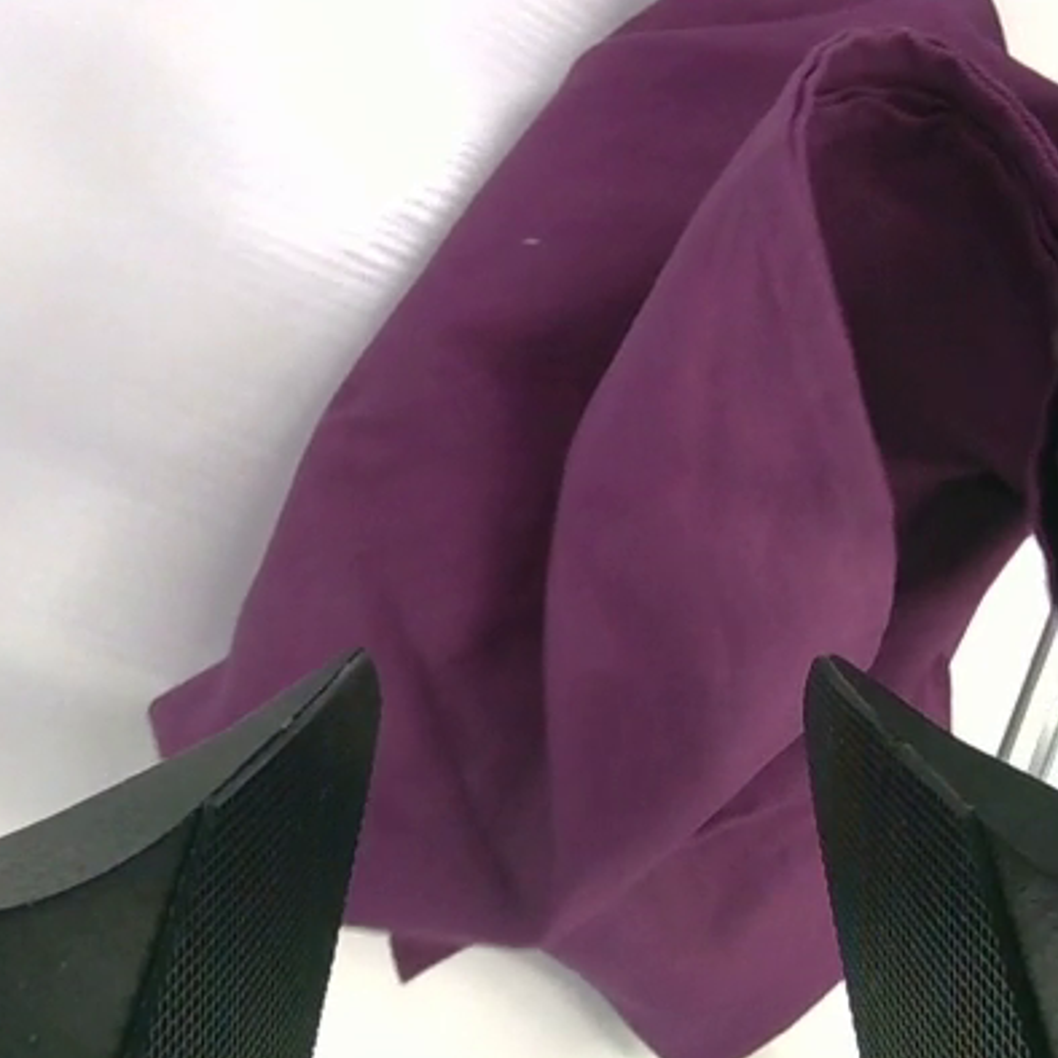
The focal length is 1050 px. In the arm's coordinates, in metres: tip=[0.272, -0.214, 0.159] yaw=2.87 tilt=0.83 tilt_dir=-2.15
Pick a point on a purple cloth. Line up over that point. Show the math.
Purple cloth: pixel (715, 412)
Where the gripper would land: (479, 617)
Error right in the picture ~ 0.031 m
Error up in the picture ~ 0.041 m
Picture right, in the arm's axes = (cos(yaw), sin(yaw)) = (cos(2.87), sin(2.87)) = (-0.963, 0.268)
Picture up, in the arm's axes = (-sin(yaw), cos(yaw)) = (-0.268, -0.963)
Move = error right * picture right + error up * picture up = 0.031 * (-0.963, 0.268) + 0.041 * (-0.268, -0.963) = (-0.041, -0.031) m
Target = tip + move = (0.272, -0.214) + (-0.041, -0.031) = (0.231, -0.245) m
Length of the move = sqrt((-0.041)**2 + (-0.031)**2) = 0.051 m
Lined up already (within 0.02 m)? 0.051 >= 0.02, so no
